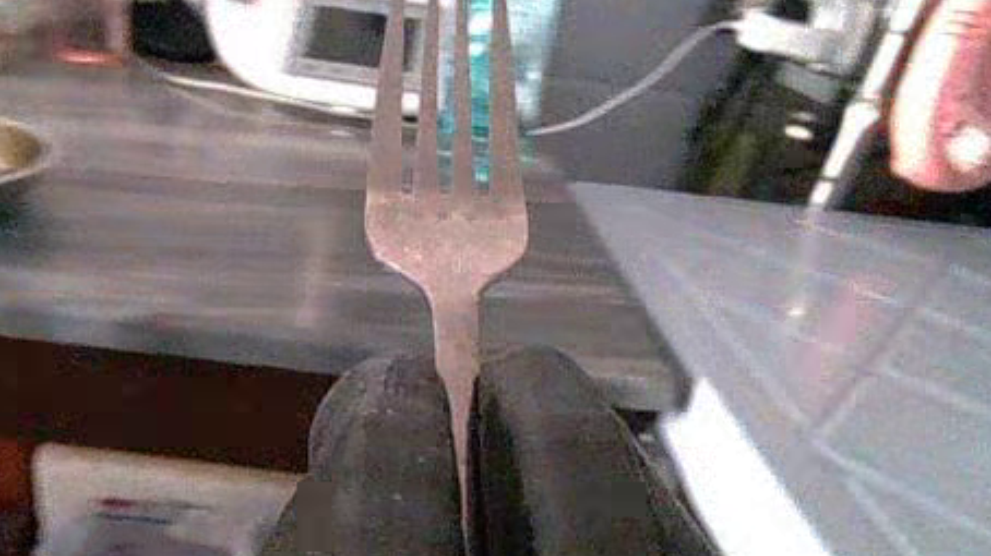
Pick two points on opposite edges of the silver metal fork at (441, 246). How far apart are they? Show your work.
Physical span ≈ 2.1 cm
Opposite edges: (372, 246), (524, 246)
Span in the image = 524 − 372 = 152 px
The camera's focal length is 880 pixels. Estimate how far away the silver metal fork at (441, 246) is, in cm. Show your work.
Distance = focal length × physical span / span in the image = 880 × 2.1 / 152 = 12.2 cm
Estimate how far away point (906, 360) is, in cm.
43.7
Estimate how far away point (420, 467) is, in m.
0.072
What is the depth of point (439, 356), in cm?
10.9
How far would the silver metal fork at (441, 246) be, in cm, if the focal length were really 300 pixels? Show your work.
Distance = focal length × physical span / span in the image = 300 × 2.1 / 152 = 4.1 cm
